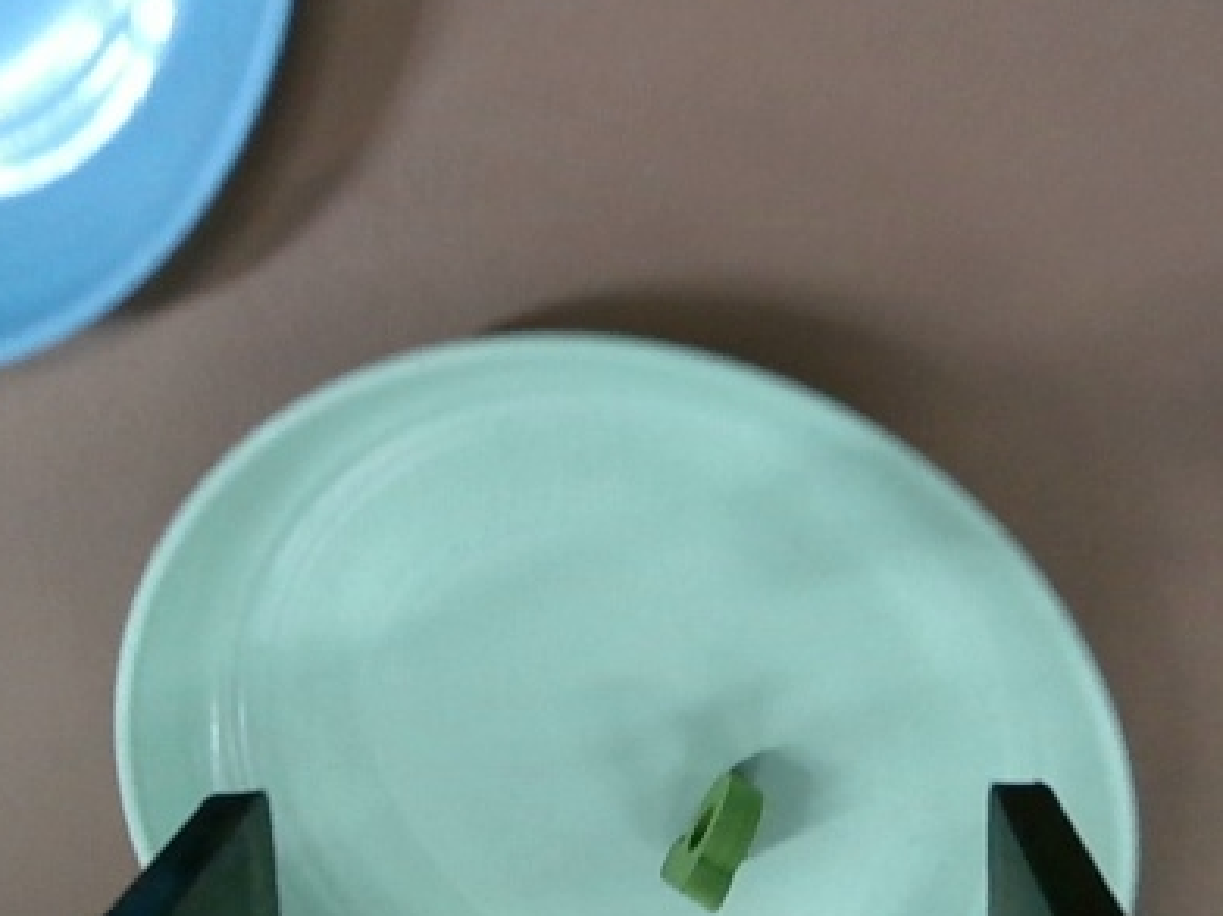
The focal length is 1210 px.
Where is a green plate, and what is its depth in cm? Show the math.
Position in the image: (505, 592)
Opposite edges: (117, 722), (1115, 722)
Apparent size = 1115 - 117 = 998 px
True size ~ 19.0 cm
Distance = focal length * true size / apparent size = 1210 * 19.0 / 998 = 23.0 cm
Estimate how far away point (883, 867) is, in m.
0.25
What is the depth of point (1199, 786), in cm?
23.6
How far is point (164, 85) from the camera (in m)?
0.22
